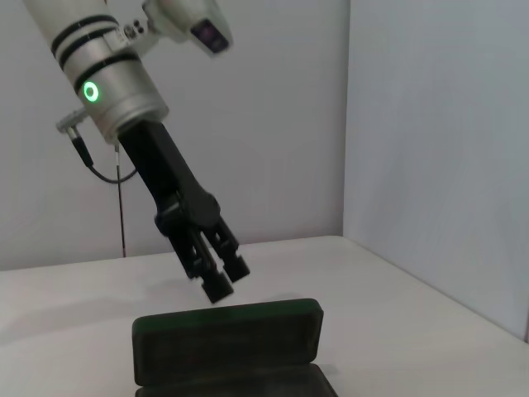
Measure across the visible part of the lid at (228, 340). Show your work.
True size ≈ 16.0 cm
Endpoints: (133, 353), (320, 329)
Size in the image = sqrt((320 - 133)^2 + (353 - 329)^2) = 189 px
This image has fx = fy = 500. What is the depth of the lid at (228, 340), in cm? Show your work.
Distance = focal length * true size / size in the image = 500 * 16.0 / 189 = 42.3 cm
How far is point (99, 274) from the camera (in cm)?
69.1
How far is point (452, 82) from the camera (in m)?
0.582
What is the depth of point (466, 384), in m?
0.455
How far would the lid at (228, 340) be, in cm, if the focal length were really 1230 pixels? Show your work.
Distance = focal length * true size / size in the image = 1230 * 16.0 / 189 = 104.1 cm
